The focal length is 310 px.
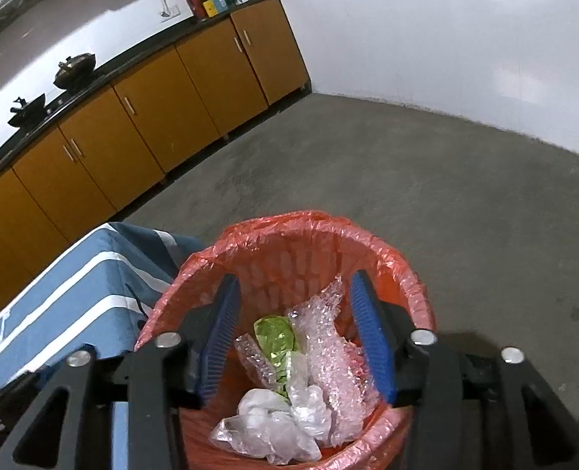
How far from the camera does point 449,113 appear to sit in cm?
125.5

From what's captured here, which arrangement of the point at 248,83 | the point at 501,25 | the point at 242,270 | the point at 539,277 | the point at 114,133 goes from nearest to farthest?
1. the point at 242,270
2. the point at 539,277
3. the point at 501,25
4. the point at 114,133
5. the point at 248,83

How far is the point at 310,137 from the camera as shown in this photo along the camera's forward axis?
5.156 ft

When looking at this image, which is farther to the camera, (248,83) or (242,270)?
(248,83)

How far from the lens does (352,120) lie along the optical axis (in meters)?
1.55

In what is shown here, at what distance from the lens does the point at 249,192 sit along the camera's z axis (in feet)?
4.63

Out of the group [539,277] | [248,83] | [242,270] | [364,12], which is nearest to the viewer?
[242,270]

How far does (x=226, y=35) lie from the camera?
1.53 meters

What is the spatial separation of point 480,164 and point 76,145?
1931mm

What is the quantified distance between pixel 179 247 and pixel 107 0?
2.02 m

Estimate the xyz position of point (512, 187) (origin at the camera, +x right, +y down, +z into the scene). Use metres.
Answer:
(0.757, -0.139, 0.847)

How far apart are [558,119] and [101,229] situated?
1.48 metres

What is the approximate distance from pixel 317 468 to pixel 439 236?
0.83 metres

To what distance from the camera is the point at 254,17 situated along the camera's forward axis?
1.55 metres

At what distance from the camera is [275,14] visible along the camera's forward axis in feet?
5.26

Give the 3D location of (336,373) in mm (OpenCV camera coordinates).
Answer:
(49, 152, 314)

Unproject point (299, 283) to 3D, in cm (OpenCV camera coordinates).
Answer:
(1.3, 6.2, 39.5)

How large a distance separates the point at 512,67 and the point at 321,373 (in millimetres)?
1220

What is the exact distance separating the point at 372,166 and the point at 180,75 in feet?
3.87

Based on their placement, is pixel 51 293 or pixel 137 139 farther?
pixel 137 139

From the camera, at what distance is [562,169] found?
783 millimetres

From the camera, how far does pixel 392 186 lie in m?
1.09

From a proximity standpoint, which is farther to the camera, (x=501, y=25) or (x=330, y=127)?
(x=330, y=127)
